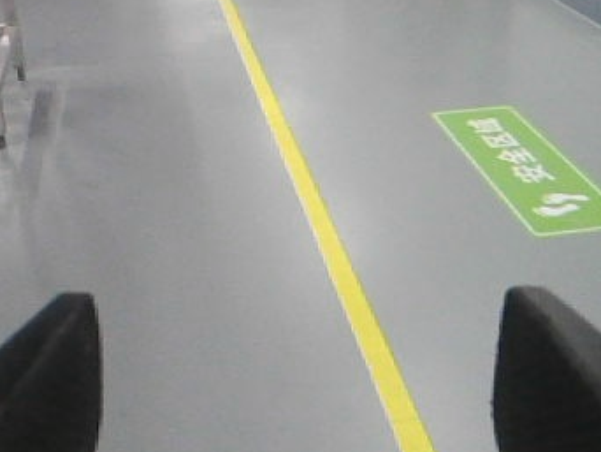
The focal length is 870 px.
1. the depth at the point at [600, 379] in feet?
0.3
2. Estimate how far from the lens the point at [171, 204] is. I need it in feet.
7.2
3. How far away from the viewer does the point at [320, 208] sit in feet?
7.2
4. Say the depth of the point at [217, 123]. I need it in feet.
8.6
